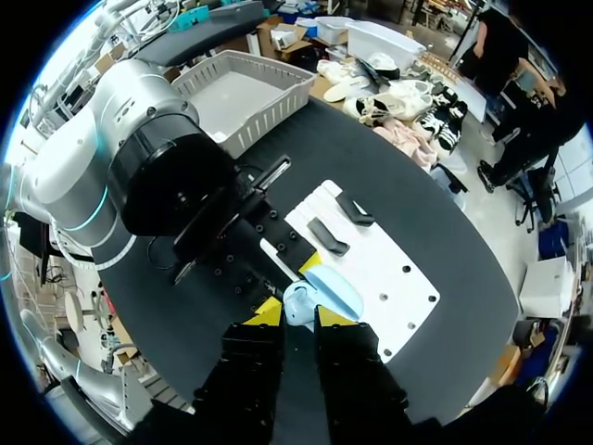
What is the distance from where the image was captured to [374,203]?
32.1 cm

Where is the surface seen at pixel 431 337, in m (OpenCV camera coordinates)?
(0.245, 0.197, 0.267)

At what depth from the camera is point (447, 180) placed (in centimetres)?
90.9

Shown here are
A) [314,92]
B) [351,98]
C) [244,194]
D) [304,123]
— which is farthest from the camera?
[314,92]

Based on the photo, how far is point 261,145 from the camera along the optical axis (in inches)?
13.81

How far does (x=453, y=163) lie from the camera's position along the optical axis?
1.162m

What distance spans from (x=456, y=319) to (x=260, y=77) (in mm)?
726

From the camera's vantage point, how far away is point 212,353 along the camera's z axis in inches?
10.65

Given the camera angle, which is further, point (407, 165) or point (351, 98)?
point (351, 98)

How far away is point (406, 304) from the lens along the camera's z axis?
27.6 centimetres

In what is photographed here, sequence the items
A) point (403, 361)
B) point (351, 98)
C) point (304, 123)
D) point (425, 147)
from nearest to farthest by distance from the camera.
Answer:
point (403, 361)
point (304, 123)
point (425, 147)
point (351, 98)

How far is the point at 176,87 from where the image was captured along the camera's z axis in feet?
1.102

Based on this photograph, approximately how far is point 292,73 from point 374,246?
39.6 cm

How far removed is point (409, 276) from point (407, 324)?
0.084 meters

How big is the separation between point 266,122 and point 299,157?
0.310 ft

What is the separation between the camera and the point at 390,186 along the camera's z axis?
32.8 cm

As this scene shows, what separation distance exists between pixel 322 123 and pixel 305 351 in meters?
0.429

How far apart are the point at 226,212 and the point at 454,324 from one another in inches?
17.07

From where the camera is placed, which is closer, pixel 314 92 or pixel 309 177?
pixel 309 177

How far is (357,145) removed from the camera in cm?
34.9

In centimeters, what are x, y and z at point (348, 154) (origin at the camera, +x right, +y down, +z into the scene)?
(9.2, -14.9, 34.3)

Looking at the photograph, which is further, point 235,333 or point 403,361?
point 403,361

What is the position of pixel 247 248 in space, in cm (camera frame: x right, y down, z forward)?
(-8.5, 2.6, 30.7)
